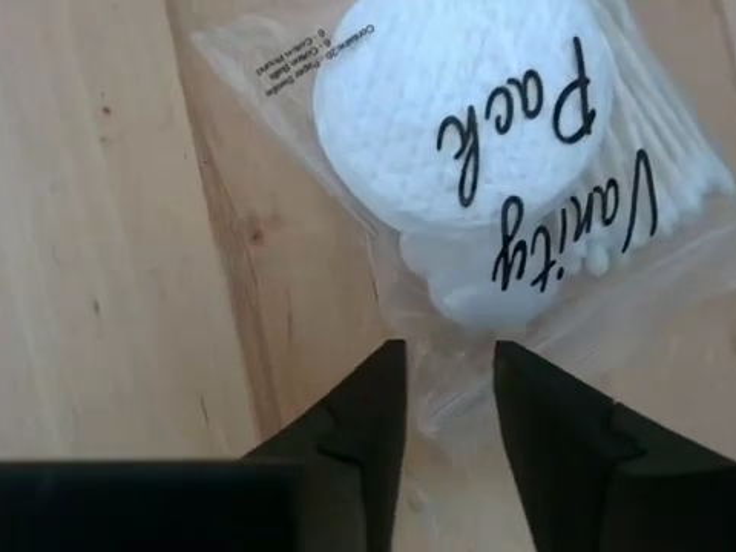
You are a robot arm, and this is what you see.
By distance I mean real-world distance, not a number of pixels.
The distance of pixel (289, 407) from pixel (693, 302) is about 102 mm.
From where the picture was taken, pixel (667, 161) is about 104 mm away.
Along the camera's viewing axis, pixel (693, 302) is 117 mm out.
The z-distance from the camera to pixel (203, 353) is 116 mm.
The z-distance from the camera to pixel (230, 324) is 116 mm.
